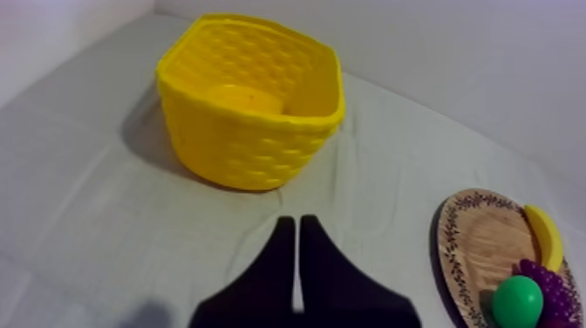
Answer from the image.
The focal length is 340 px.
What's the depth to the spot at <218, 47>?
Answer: 17.5 inches.
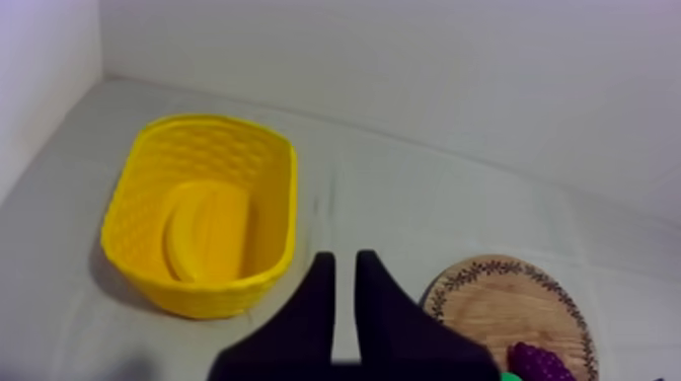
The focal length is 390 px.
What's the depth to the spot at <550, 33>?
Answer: 22.1 inches.
